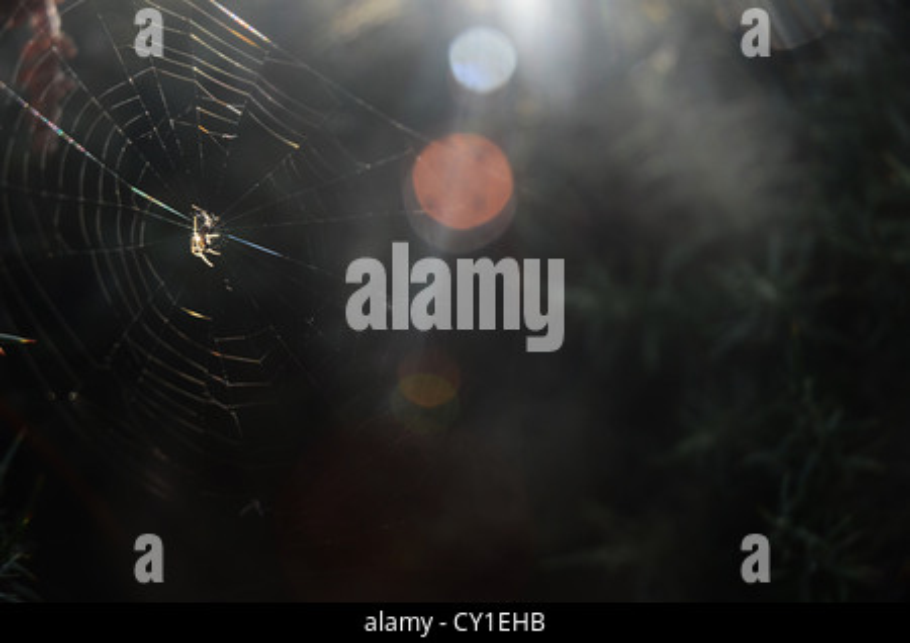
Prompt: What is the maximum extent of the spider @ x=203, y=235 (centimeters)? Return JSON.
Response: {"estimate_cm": 1.7}

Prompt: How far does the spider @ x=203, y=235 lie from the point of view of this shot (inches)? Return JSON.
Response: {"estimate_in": 11.6}

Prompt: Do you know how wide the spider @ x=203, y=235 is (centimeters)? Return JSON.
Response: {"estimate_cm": 0.8}

